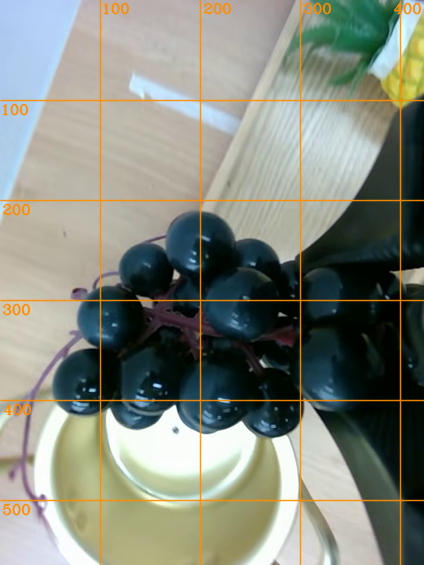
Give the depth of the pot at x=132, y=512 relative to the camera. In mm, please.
About 259 millimetres from the camera.
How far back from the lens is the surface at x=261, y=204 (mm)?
Maybe 254 millimetres.
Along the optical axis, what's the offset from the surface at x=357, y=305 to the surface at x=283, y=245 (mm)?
My estimate is 169 millimetres.
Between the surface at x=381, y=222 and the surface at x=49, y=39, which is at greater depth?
The more distant is the surface at x=49, y=39.
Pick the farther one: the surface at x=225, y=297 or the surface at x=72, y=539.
I think the surface at x=72, y=539.
